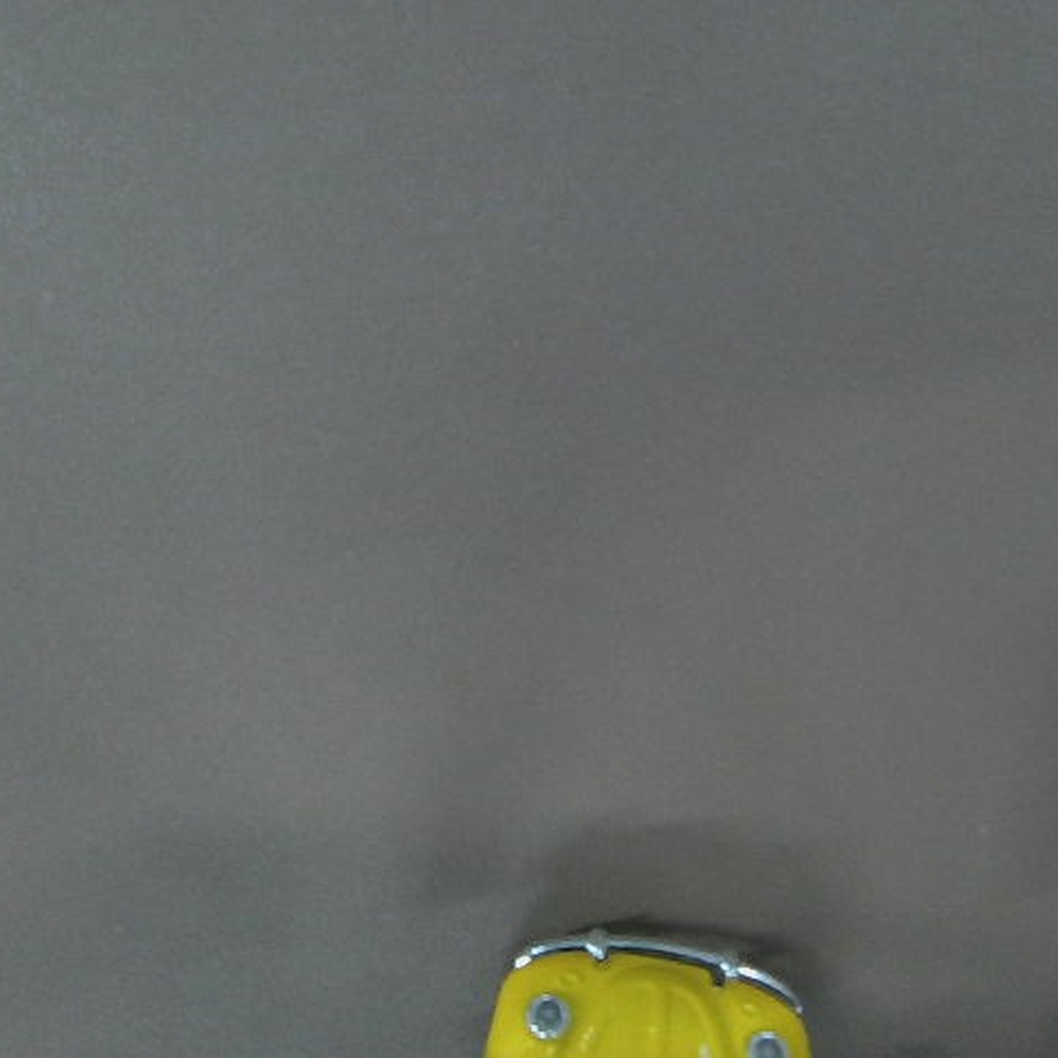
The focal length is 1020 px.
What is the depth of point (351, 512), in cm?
15.1
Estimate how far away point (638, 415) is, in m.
0.150
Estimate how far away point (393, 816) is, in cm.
15.9
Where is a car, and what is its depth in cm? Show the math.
Pixel: (598, 992)
Edges: (501, 994), (794, 994)
Span in the image = 794 - 501 = 293 px
Actual span ≈ 4.3 cm
Depth = focal length * actual span / span in the image = 1020 * 4.3 / 293 = 15.0 cm
